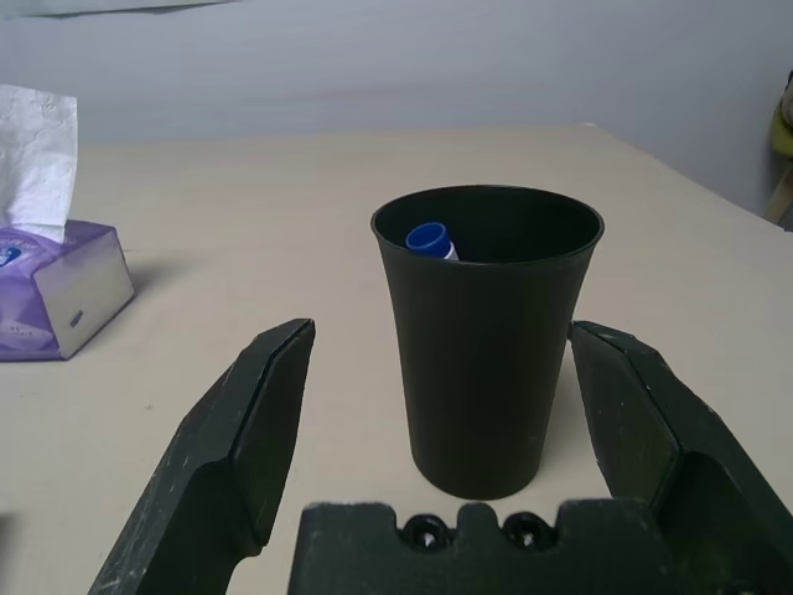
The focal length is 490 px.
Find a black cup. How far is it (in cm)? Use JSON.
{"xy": [483, 319], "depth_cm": 15.9}
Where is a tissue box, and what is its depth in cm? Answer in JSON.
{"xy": [62, 290], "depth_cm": 31.7}
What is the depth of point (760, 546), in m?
0.07
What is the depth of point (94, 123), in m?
1.39
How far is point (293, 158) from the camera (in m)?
0.83
